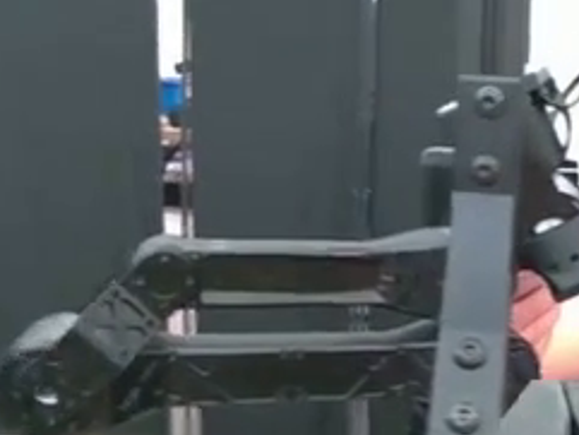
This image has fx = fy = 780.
Question: How far does the point at (106, 253) lie from the point of view of this shot? Use a full sentence.
Answer: The point at (106, 253) sits 2.62 metres from the camera.

Question: the depth at the point at (126, 82)? Use a full sentence.
Answer: The point at (126, 82) sits 2.54 metres from the camera.

Question: At what distance from the camera does the point at (42, 287) appear? Use a full sentence.
Answer: The distance between the camera and the point at (42, 287) comes out to 2.70 metres.

Question: depth of the point at (92, 272)
Use a full sentence.
Answer: The scene depth at the point at (92, 272) is 2.64 metres.

Question: What's the depth of the point at (32, 270) in this frame? Use a full sentence.
Answer: From where the picture was taken, the point at (32, 270) is about 2.71 metres away.

Question: Distance of the point at (392, 203) from the lens? Use a full sentence.
Answer: The scene depth at the point at (392, 203) is 2.28 metres.

